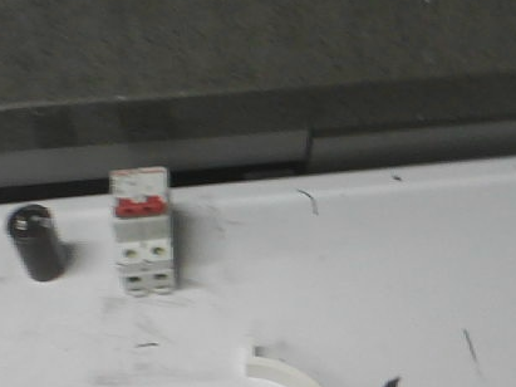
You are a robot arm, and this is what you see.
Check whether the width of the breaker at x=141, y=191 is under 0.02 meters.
No
